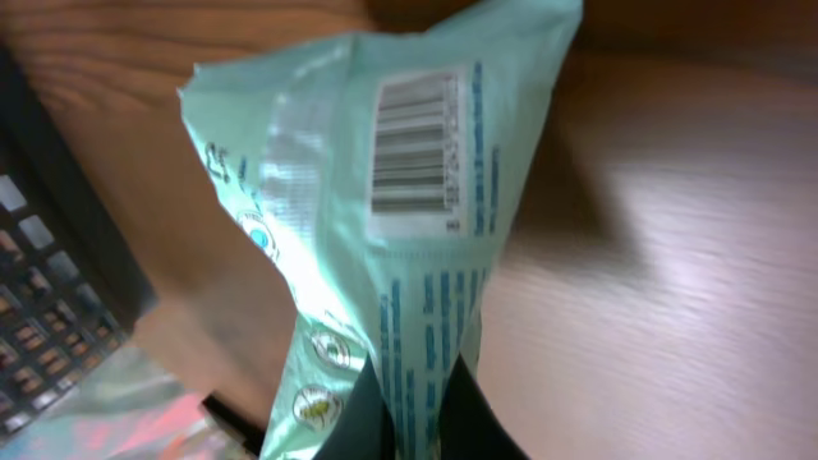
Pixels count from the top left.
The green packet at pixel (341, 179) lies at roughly 7.1 centimeters from the camera.
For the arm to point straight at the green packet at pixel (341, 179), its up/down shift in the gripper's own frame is 4.9 centimeters up.
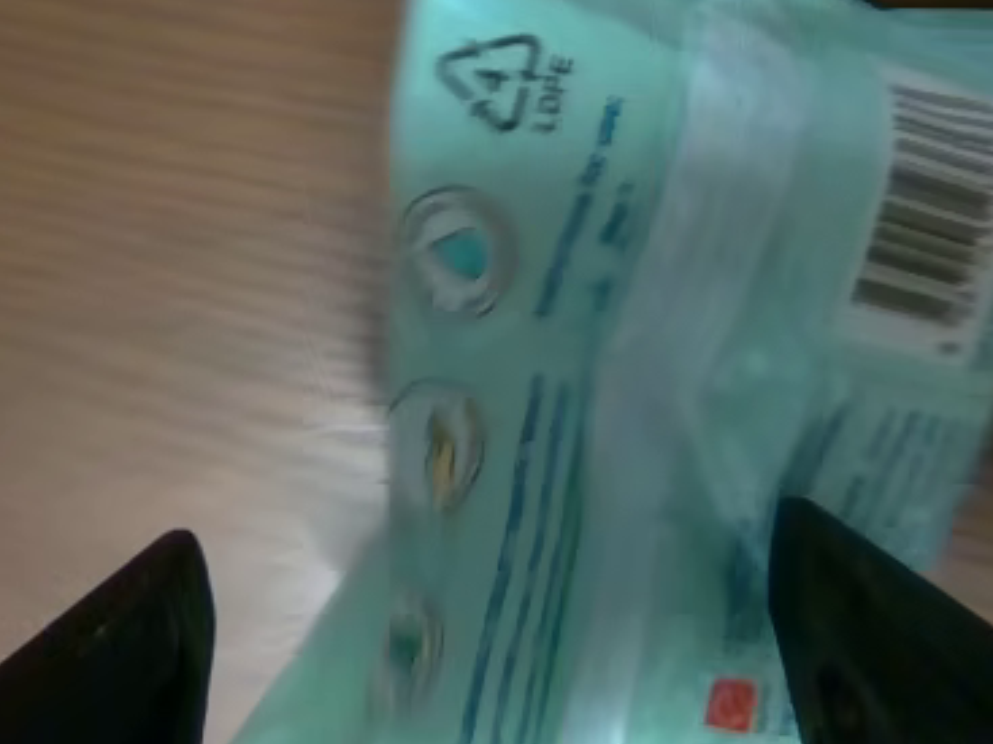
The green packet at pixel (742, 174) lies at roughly 10.2 centimeters from the camera.
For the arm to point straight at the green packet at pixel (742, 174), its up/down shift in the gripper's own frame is 3.9 centimeters up.
